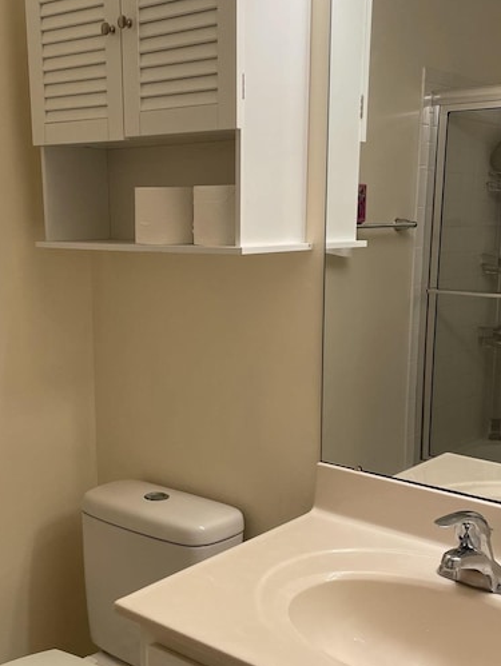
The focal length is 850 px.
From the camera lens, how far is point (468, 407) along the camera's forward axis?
1.47 meters

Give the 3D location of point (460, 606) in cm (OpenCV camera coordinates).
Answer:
(32, 42, 128)

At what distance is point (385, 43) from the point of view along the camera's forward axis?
1517mm

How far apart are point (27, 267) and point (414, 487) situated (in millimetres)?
1004

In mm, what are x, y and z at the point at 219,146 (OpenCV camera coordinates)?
(-63, -375, 1743)

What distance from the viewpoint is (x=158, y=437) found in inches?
77.4

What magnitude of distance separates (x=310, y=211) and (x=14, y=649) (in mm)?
1262

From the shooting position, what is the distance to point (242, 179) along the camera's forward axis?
4.82 ft

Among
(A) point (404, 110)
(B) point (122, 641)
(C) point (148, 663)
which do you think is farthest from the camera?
(B) point (122, 641)

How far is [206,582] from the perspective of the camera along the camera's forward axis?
130 cm

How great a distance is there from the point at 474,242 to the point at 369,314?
0.25 metres

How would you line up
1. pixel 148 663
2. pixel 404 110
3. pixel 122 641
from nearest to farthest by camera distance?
pixel 148 663 → pixel 404 110 → pixel 122 641

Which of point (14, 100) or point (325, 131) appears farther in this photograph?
point (14, 100)

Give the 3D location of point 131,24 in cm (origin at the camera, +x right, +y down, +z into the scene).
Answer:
(-22, -56, 157)

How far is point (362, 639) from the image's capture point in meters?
1.32

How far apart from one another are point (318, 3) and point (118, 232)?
70cm

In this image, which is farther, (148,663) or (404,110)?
(404,110)

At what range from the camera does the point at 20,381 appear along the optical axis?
195 cm

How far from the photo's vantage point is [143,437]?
200 centimetres

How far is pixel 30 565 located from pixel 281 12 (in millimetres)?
1355

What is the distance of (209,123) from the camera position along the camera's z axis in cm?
148

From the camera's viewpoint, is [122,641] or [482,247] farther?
[122,641]

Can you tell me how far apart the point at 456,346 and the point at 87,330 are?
956mm
